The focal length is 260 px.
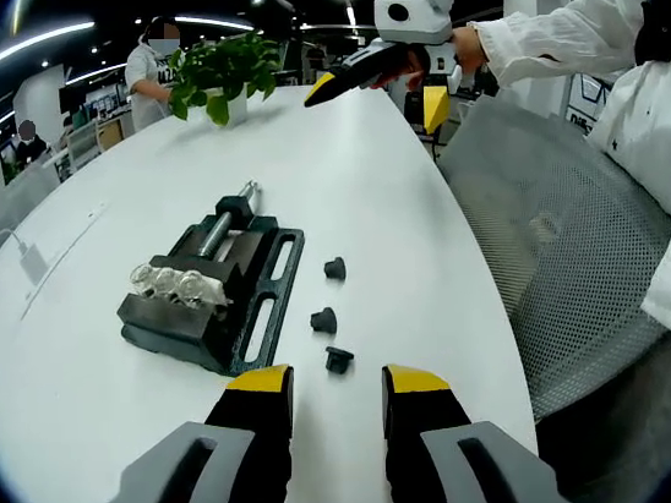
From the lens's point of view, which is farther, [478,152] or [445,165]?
[445,165]

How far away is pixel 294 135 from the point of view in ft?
1.774

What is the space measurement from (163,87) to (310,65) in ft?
12.362

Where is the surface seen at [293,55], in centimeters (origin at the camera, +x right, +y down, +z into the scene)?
(-33.0, -156.4, 161.5)

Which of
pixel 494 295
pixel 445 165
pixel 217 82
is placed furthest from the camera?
pixel 217 82

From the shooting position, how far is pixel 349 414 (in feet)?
0.435

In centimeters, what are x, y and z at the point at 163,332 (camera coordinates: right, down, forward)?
(-10.3, 4.8, 12.5)

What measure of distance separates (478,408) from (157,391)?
21.9cm

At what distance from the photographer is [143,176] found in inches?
16.28

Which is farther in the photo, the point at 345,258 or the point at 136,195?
the point at 136,195

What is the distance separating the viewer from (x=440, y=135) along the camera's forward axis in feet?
8.591

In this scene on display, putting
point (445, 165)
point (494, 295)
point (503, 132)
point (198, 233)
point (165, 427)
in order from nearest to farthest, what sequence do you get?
1. point (165, 427)
2. point (494, 295)
3. point (198, 233)
4. point (503, 132)
5. point (445, 165)

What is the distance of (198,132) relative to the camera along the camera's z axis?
0.639 metres

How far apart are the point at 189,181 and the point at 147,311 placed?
0.312m

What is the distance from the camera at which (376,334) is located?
0.176m

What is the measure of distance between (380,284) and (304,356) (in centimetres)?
8.8

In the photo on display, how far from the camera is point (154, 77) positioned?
0.968 meters

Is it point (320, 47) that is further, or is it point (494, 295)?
point (320, 47)

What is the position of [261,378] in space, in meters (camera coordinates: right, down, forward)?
(-0.030, 0.052, 0.094)

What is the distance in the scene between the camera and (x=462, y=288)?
0.209 metres

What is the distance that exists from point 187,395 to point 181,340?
0.045m

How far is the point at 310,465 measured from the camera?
0.351 feet

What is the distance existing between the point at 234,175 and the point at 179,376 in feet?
1.044
